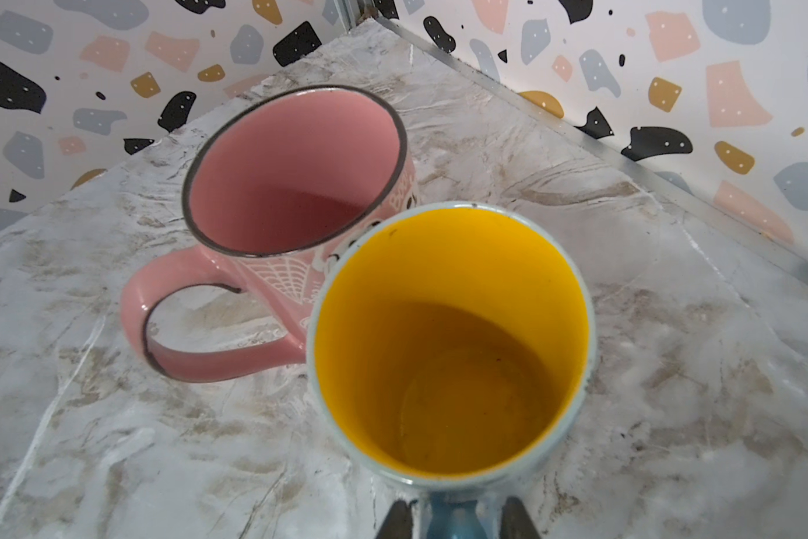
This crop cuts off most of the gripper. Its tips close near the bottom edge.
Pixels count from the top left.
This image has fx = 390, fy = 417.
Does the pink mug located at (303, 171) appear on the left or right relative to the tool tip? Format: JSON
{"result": "left"}
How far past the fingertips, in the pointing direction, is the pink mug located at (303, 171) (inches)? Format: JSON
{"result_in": 5.2}
